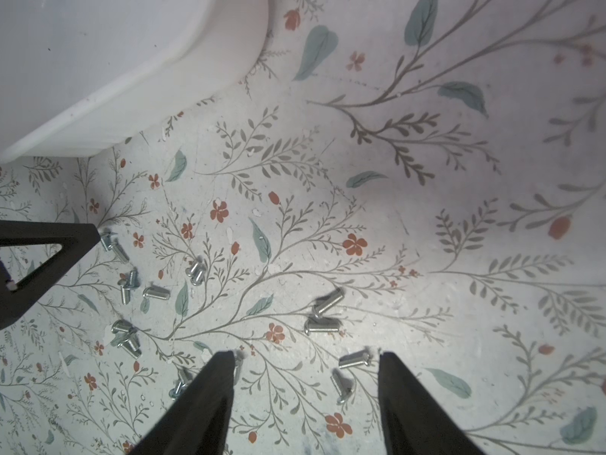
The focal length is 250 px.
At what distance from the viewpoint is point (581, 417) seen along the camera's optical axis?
5.30 inches

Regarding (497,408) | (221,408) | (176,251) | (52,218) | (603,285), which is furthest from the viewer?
(52,218)

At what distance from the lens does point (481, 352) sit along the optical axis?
0.482 ft

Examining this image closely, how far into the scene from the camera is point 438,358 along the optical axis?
156 millimetres

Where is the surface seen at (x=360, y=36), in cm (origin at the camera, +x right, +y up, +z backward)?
(3.4, 10.4, -14.6)

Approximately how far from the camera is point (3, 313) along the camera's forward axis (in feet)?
0.546

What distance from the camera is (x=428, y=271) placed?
15.1cm

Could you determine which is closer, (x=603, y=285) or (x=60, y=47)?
(x=603, y=285)

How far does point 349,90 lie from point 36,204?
0.351 m

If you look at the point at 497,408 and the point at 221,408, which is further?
the point at 497,408

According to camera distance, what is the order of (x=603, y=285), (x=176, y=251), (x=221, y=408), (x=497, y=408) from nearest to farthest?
1. (x=221, y=408)
2. (x=603, y=285)
3. (x=497, y=408)
4. (x=176, y=251)

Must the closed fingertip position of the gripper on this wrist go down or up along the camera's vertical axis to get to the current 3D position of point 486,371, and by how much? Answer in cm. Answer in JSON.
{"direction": "down", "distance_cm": 2.8}

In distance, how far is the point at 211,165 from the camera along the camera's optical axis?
0.636 feet

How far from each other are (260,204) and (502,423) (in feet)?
0.632

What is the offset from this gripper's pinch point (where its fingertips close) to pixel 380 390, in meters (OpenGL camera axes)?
(0.028, -0.008, -0.001)

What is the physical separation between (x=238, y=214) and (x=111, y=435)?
0.293m

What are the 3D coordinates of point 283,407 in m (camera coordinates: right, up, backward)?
(-0.015, -0.131, -0.201)

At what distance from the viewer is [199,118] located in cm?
19.2

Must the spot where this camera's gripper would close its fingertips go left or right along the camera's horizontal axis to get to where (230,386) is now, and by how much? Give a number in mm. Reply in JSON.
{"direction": "left", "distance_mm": 28}

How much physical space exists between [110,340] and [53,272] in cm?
10.6

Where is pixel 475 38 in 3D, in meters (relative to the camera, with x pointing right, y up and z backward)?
(0.089, 0.090, -0.128)

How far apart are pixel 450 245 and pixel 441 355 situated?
0.206 feet

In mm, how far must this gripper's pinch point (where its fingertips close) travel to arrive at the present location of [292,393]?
122

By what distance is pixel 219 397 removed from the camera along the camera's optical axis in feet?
0.272

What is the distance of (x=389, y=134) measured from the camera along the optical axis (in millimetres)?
148

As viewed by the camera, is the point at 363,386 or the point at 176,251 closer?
the point at 363,386

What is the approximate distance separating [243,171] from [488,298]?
0.170 metres
